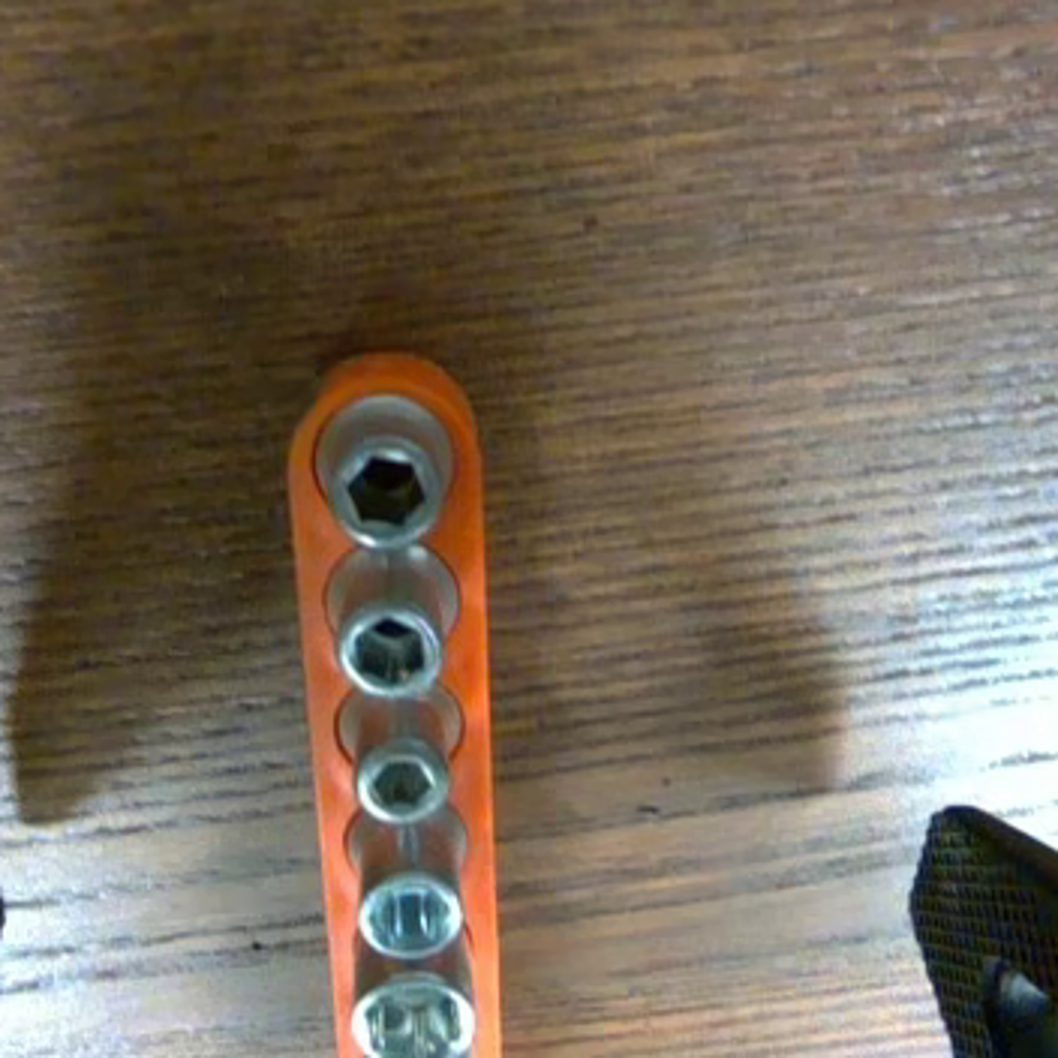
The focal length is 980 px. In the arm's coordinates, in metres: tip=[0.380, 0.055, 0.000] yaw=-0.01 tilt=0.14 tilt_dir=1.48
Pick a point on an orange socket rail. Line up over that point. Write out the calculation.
Orange socket rail: at (416, 560)
Spot straight below the gripper: (453, 863)
Gap right in the image ~ -0.002 m
Gap up in the image ~ 0.034 m
Image right, in the arm's axes = (cos(yaw), sin(yaw)) = (cos(-0.01), sin(-0.01)) = (1.000, -0.010)
Image up, in the arm's axes = (-sin(yaw), cos(yaw)) = (0.010, 1.000)
Move = gap right * image right + gap up * image up = -0.002 * (1.000, -0.010) + 0.034 * (0.010, 1.000) = (-0.002, 0.034) m
Target = tip + move = (0.380, 0.055) + (-0.002, 0.034) = (0.378, 0.089) m
Distance to move = sqrt((-0.002)**2 + 0.034**2) = 0.034 m
Lined up before the move (within 0.02 m)? 0.034 >= 0.02, so no
